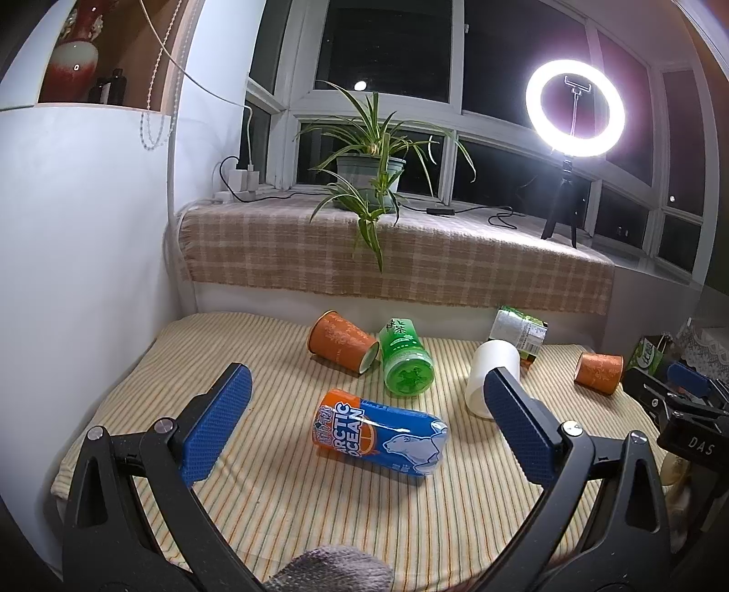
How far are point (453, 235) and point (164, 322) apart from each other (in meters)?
0.559

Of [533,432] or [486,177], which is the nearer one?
[533,432]

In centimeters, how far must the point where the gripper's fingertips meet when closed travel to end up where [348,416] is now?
13.6

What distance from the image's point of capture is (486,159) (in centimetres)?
108.2

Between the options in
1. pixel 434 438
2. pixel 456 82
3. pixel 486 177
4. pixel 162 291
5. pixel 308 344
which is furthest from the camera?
pixel 486 177

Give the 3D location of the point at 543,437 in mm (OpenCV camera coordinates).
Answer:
(53, 44, 62)

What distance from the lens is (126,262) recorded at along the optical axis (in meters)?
0.330

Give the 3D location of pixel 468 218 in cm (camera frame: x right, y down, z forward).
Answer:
(25.5, -17.5, 64.9)

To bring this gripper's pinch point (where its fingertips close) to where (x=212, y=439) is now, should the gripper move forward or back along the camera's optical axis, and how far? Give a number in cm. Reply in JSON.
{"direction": "back", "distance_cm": 5.9}

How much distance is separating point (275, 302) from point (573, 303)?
61.2cm

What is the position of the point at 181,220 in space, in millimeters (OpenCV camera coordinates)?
(-341, -126, 429)

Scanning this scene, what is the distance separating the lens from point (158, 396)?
27.2 cm

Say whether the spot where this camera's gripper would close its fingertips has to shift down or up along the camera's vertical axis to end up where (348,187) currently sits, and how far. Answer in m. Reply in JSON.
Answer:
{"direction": "up", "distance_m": 0.178}

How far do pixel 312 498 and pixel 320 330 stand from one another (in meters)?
0.225

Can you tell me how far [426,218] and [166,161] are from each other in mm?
526

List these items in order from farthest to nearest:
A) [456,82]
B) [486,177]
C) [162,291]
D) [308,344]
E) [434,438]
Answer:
[486,177] > [456,82] > [162,291] > [308,344] > [434,438]

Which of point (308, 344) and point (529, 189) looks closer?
point (308, 344)

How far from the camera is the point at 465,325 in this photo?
0.503 m

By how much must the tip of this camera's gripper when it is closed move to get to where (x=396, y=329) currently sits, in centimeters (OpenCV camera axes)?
(4.5, 2.4, 26.9)

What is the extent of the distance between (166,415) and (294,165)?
3.528ft

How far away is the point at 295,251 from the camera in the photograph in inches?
17.86

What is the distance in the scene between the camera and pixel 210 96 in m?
0.442

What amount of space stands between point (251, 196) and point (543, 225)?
1.268 m

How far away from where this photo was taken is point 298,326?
490mm

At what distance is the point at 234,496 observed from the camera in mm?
186

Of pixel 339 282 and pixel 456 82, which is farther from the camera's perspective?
pixel 456 82

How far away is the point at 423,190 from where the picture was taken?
45.62 inches
